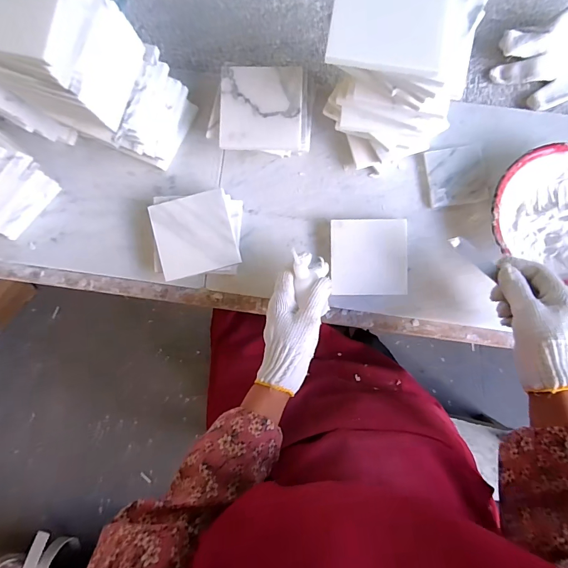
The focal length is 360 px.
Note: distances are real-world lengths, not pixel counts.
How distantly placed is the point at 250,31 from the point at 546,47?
0.408 m

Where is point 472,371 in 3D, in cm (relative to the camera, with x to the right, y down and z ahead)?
(66.2, 30.7, 119.6)

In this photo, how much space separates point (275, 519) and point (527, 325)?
0.985 ft

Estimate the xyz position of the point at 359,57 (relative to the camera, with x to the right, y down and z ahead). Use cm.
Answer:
(6.7, -19.6, 31.2)

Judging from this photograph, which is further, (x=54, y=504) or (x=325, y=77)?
(x=54, y=504)

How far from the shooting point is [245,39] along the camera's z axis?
540 mm

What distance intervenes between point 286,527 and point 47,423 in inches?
63.22

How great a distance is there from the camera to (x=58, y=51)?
0.325 metres

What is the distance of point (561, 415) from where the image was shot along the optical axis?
32.1 centimetres

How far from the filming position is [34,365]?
147.7 cm

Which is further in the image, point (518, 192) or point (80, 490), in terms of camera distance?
point (80, 490)

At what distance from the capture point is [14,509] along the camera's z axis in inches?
57.32

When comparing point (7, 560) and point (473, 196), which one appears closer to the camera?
point (473, 196)

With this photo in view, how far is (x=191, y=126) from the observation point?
527 mm

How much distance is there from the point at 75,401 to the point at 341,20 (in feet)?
5.417

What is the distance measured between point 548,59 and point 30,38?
0.591 m

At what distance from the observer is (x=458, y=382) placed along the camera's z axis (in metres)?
1.230

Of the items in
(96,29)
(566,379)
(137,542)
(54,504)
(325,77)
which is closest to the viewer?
(137,542)

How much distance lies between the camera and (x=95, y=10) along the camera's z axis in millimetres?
352

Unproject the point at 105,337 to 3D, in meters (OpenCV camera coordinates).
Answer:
(-0.735, 0.227, 1.576)

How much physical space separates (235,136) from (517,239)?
0.382 m

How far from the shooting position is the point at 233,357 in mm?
580

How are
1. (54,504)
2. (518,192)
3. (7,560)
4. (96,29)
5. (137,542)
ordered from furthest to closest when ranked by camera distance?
(54,504), (7,560), (518,192), (96,29), (137,542)
